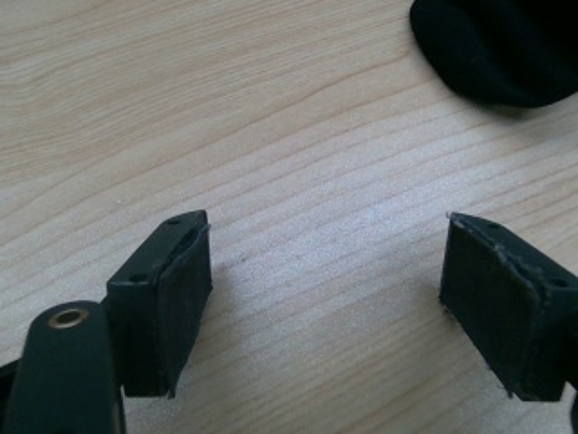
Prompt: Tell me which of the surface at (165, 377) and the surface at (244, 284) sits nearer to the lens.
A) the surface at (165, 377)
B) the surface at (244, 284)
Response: A

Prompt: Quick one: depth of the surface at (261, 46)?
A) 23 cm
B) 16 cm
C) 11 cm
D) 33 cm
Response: B

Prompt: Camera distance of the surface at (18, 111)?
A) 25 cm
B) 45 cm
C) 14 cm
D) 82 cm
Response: C

